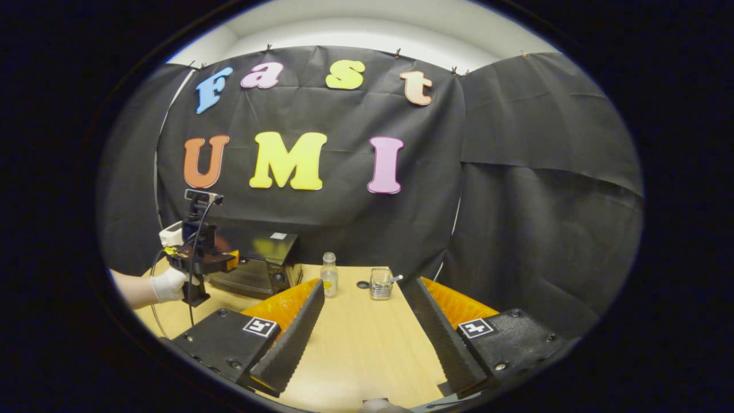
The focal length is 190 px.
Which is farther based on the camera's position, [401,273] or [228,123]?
[401,273]

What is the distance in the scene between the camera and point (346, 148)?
77.0 centimetres

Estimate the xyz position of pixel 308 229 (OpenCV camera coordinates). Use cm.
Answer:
(-26.7, 9.3, 80.2)

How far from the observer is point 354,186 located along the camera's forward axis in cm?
80.0

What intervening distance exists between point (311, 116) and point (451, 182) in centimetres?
77.7

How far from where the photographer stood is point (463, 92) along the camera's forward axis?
2.502 ft

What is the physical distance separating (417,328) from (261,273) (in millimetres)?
502

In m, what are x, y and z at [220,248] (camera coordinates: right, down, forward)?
(-0.452, 0.131, 0.420)

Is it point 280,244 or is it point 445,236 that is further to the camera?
point 445,236

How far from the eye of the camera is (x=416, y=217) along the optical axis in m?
0.88

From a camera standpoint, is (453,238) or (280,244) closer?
(280,244)

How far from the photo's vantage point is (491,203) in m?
0.66

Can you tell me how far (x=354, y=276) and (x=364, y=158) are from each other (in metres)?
0.58

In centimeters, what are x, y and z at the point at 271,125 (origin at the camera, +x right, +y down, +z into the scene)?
(-44.3, -44.9, 68.1)

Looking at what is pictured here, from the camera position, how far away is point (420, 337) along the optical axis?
0.39 metres

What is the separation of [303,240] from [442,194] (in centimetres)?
72.2

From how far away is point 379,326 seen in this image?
446 millimetres

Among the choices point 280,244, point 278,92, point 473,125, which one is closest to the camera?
point 280,244

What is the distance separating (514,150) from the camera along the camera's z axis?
1.713ft

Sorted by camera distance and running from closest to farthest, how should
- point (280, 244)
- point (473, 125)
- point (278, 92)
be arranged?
point (280, 244) → point (278, 92) → point (473, 125)

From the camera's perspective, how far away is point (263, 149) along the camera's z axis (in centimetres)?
70.1

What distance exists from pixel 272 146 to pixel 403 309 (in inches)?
36.07

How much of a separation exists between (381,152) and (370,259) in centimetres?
58.2
